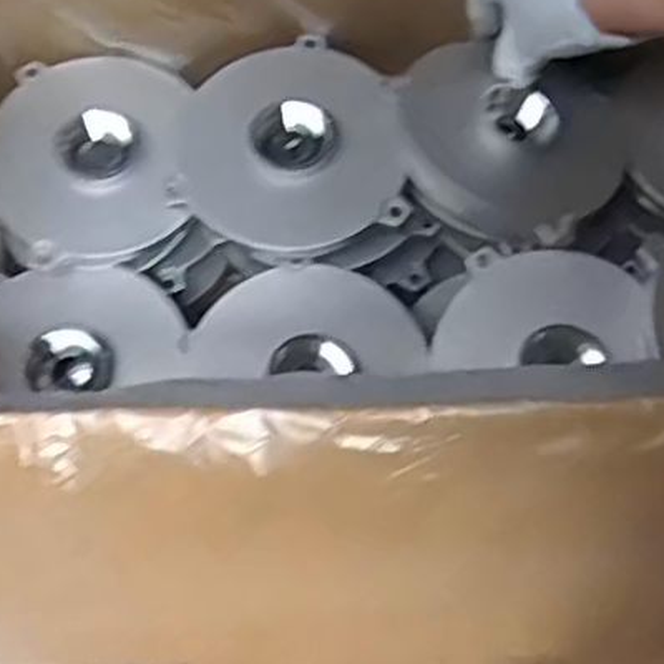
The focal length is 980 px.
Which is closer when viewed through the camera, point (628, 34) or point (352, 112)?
point (628, 34)

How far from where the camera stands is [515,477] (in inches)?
12.50

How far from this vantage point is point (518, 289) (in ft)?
1.501

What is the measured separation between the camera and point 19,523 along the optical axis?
33.9 cm

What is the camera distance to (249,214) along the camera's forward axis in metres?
0.468

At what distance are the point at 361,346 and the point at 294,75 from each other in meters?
0.141

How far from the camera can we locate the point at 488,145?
1.483 feet

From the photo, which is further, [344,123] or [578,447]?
[344,123]

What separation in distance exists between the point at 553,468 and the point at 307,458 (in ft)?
0.259

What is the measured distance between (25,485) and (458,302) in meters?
0.219

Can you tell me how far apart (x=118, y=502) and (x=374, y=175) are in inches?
8.04

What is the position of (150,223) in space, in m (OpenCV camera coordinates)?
(-0.089, -0.053, 0.478)

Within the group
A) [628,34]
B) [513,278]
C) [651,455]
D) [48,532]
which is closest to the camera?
[651,455]

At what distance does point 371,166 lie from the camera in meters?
0.458

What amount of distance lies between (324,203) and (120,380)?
0.128 meters

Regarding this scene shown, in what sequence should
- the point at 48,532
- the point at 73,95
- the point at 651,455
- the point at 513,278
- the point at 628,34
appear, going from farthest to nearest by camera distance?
the point at 73,95
the point at 513,278
the point at 628,34
the point at 48,532
the point at 651,455

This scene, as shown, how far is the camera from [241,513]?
0.333 metres

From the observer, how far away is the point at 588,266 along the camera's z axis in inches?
17.88

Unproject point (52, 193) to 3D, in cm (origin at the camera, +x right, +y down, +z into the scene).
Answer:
(-13.8, -6.8, 48.4)

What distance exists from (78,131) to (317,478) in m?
0.245

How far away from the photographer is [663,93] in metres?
0.507

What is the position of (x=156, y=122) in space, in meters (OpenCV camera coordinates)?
(-0.089, -0.107, 0.494)

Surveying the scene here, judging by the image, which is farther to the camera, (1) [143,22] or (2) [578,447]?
(1) [143,22]
